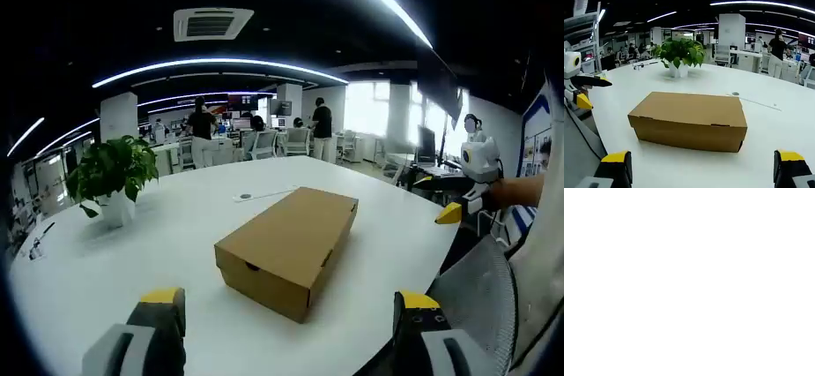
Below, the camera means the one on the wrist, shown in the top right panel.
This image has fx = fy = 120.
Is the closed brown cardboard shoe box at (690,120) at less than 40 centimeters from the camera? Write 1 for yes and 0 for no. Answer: 1
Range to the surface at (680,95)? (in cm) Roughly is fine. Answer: 39 centimeters from the camera.
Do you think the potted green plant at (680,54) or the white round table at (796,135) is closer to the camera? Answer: That's the white round table.
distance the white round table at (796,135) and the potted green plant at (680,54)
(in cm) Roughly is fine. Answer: I'd say 76 centimeters.
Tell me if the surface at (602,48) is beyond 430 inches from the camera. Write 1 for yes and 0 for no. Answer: 0
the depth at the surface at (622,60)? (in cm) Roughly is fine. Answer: The surface at (622,60) sits about 516 centimeters away.
